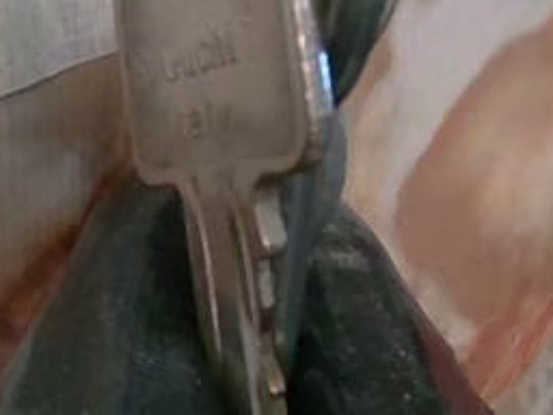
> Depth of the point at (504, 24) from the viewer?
13.9 centimeters
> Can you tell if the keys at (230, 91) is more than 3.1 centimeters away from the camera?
yes
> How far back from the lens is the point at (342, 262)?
7.9 centimeters
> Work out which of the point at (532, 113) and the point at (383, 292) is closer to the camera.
the point at (383, 292)
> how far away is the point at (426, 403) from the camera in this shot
6.4 centimeters
